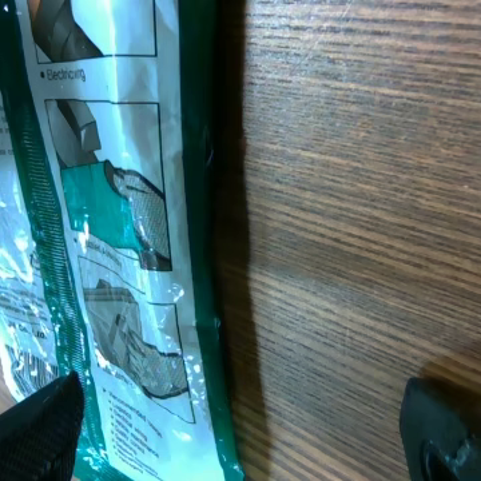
[request] How far is the pale green packet from where the fingertips are? Use mm. Leave out the unit.
[reply] 86
